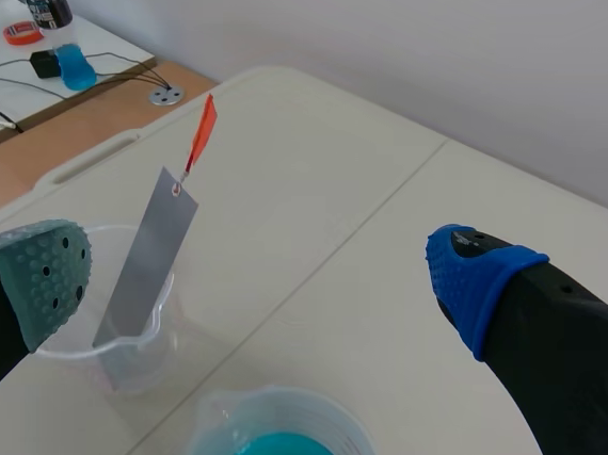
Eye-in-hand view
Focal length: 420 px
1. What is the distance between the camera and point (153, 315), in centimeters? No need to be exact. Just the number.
24
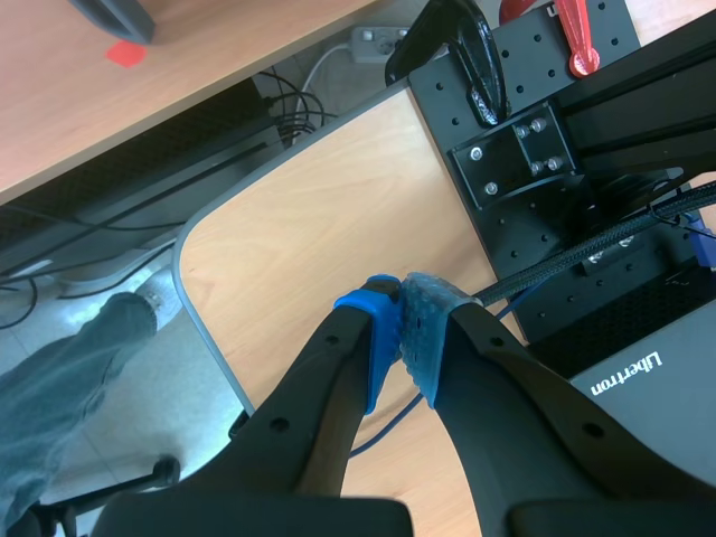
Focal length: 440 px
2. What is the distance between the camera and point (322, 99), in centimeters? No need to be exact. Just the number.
101
